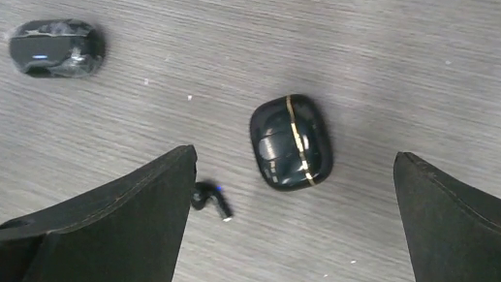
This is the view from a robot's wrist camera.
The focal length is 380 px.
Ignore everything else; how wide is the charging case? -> 1.7 inches.
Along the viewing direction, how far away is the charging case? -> 8.1 inches.
